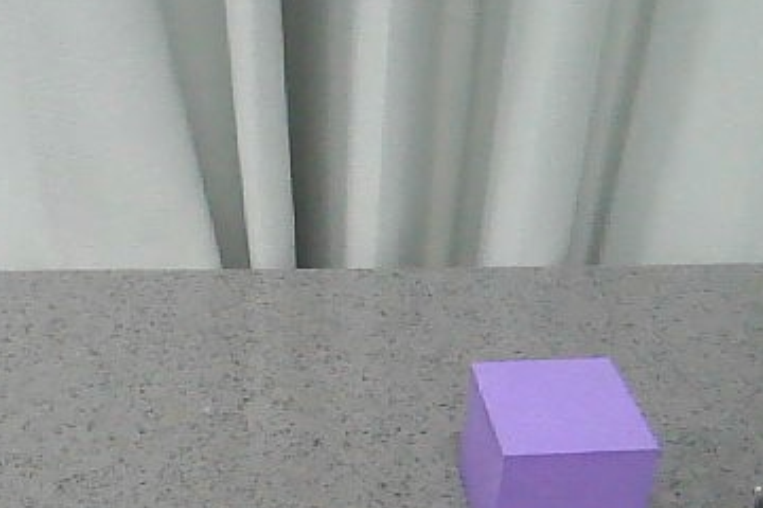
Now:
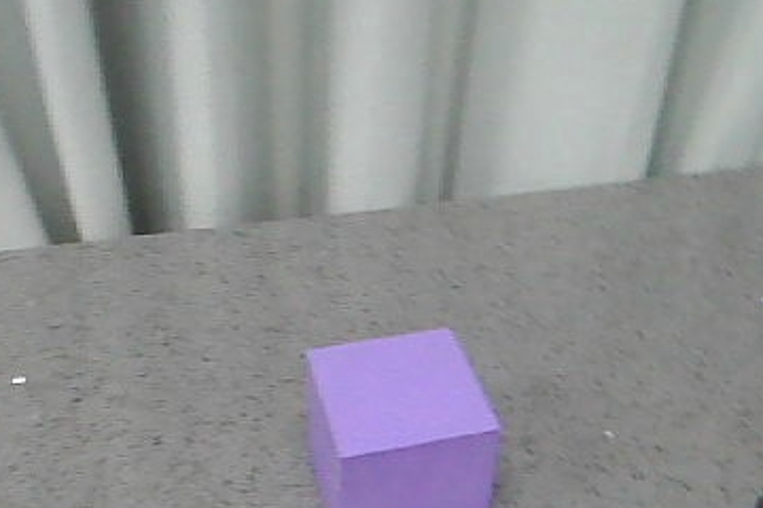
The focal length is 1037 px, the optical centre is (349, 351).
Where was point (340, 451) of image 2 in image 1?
[503, 450]
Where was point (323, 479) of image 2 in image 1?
[474, 491]
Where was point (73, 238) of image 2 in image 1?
[245, 265]
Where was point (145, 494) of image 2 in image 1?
[305, 485]
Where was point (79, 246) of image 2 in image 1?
[250, 272]
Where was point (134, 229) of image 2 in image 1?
[299, 264]
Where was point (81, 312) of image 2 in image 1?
[252, 326]
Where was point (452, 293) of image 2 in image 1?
[602, 345]
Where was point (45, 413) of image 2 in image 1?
[216, 407]
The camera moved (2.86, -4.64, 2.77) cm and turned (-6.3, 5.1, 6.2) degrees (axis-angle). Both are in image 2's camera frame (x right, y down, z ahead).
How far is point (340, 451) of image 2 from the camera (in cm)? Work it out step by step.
Match in image 1: (503, 450)
Lens distortion: small
Without the rotation = (503, 450) rotated by (6.3, -5.1, -6.2) degrees = (413, 323)
Disparity in y = 323 - 451 = -128 px
Pixels from centre = 323 - 351 = -28 px
Depth = (focal length × move down - pixels from centre × move ahead) / disparity = (1037 × (-4.64) - (-28) × 2.77) / (-128) = (-4811.68 - (-77.56)) / (-128) = -4734.12 / (-128) = 37.0 cm
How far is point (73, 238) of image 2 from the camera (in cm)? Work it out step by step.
Match in image 1: (245, 265)
Lens distortion: small
Without the rotation = (245, 265) rotated by (6.3, -5.1, -6.2) degrees = (133, 164)
Disparity in y = 164 - 238 = -74 px
Pixels from centre = 164 - 351 = -187 px
Depth = (focal length × move down - pixels from centre × move ahead) / disparity = (1037 × (-4.64) - (-187) × 2.77) / (-74) = (-4811.68 - (-517.99)) / (-74) = -4293.69 / (-74) = 58.0 cm
